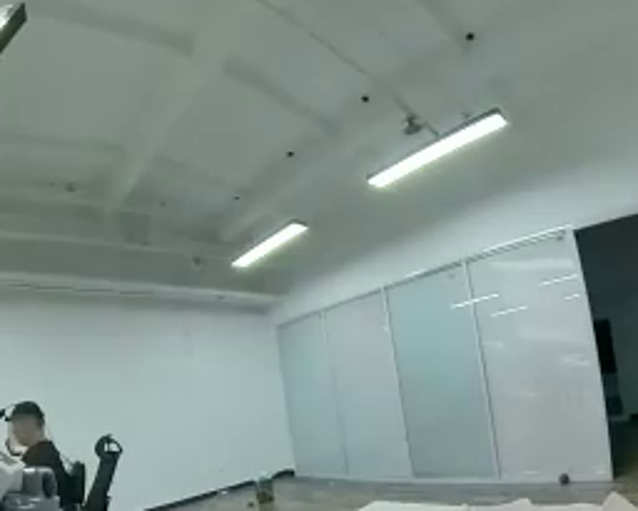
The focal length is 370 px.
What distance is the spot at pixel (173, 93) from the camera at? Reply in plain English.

Estimated at 3.49 meters.

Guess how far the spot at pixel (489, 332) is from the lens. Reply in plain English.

I'd say 3.42 meters.

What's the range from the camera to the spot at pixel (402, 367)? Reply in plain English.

Its depth is about 4.08 meters.

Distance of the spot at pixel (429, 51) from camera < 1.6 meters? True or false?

False

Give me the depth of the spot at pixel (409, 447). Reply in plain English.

The spot at pixel (409, 447) sits about 3.78 meters away.

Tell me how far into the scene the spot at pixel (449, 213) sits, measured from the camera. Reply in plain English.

4.04 meters or so.

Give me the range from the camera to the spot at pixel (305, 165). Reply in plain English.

It's 4.33 meters away.

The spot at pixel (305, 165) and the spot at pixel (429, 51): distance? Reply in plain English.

Somewhere around 1.78 meters.

